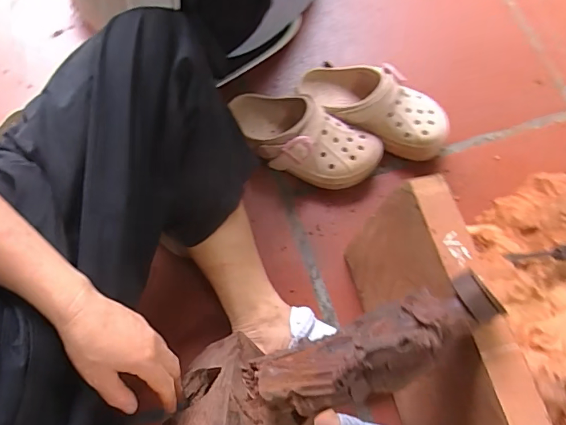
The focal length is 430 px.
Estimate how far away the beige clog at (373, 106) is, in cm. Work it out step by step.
Endpoints: (310, 70), (440, 154)
Actual span ≈ 24.4 cm
Span in the image = sqrt((440 - 310)^2 + (154 - 70)^2) = 155 px
Distance = focal length * actual span / span in the image = 430 * 24.4 / 155 = 67.7 cm
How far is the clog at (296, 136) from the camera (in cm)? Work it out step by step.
Endpoints: (234, 98), (367, 177)
Actual span ≈ 24.1 cm
Span in the image = sqrt((367 - 234)^2 + (177 - 98)^2) = 155 px
Distance = focal length * actual span / span in the image = 430 * 24.1 / 155 = 66.9 cm
